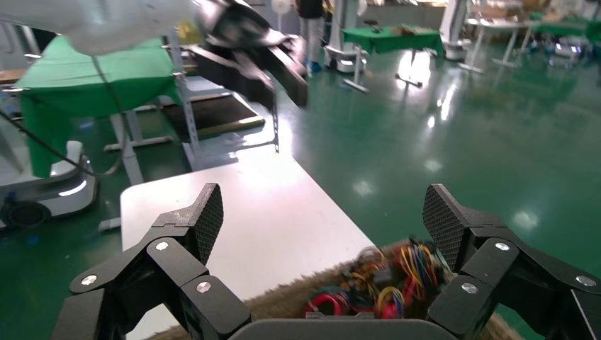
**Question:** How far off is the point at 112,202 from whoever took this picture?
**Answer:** 181.4 centimeters from the camera.

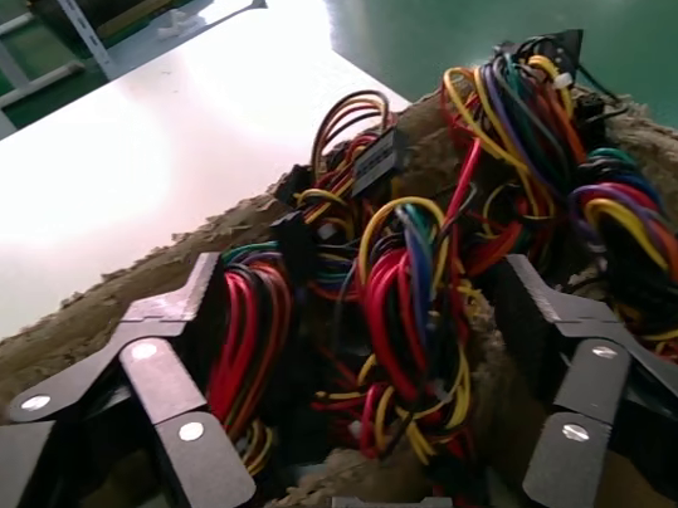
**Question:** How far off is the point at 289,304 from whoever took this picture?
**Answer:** 19.1 centimeters from the camera.

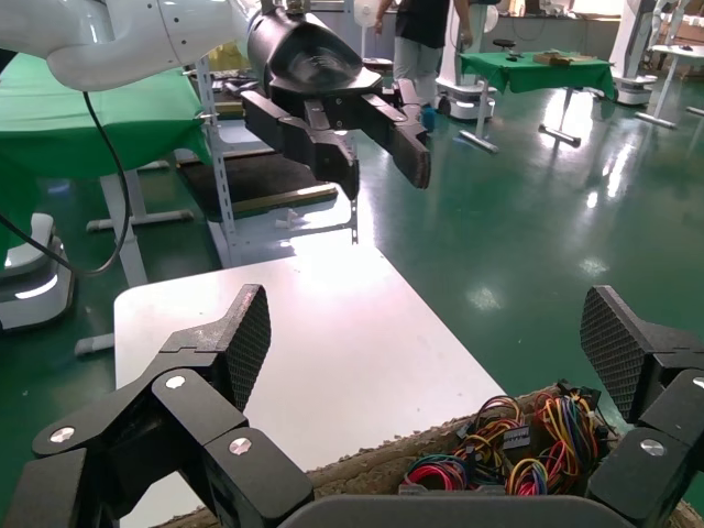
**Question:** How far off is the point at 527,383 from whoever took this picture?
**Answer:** 162.3 centimeters from the camera.

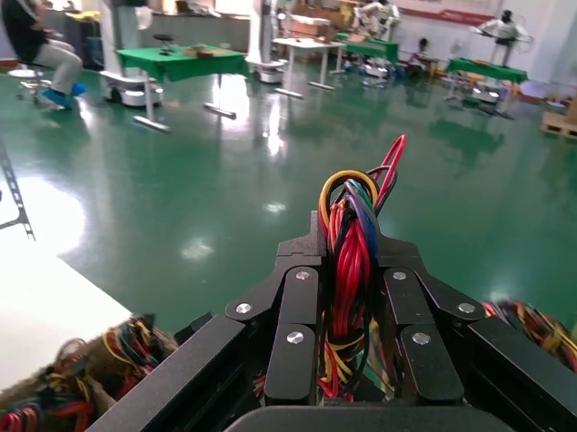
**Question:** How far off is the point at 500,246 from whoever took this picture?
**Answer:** 256.8 centimeters from the camera.

